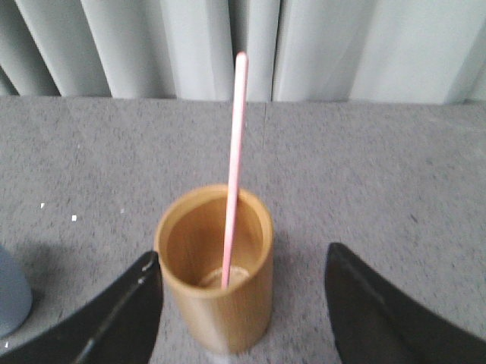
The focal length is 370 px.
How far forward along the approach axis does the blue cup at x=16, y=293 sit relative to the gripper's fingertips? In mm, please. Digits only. 167
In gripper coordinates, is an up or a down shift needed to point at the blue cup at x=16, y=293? down
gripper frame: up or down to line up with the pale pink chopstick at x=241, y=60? up
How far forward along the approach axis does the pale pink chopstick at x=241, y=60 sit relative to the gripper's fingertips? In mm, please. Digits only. 157
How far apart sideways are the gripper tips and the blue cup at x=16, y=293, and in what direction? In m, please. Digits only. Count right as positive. -0.196
